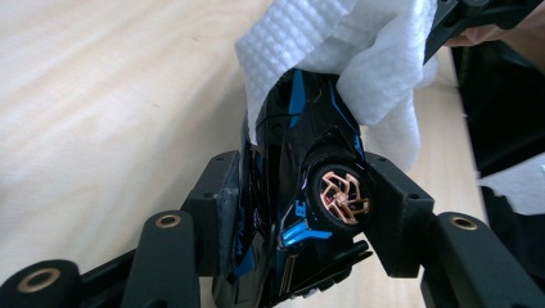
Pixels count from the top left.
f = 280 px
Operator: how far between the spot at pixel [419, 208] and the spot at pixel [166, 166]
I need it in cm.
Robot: About 11.0 cm, straight-line.
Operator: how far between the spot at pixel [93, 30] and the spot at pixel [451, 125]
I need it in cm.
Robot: About 29.7 cm, straight-line.
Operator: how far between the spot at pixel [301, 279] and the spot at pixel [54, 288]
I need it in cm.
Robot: About 5.4 cm, straight-line.
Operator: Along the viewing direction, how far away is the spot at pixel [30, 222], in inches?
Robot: The spot at pixel [30, 222] sits about 4.0 in away.
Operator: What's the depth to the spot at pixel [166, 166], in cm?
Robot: About 13.4 cm from the camera.
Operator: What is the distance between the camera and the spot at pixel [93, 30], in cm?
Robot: Its depth is about 16.0 cm.
